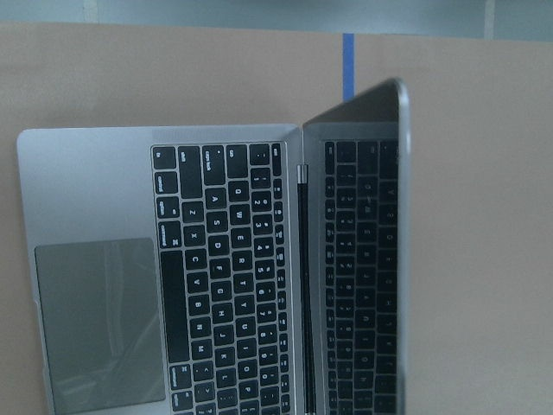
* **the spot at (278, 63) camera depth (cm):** 33.7
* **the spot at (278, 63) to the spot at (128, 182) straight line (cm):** 15.8
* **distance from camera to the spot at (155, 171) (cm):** 32.3
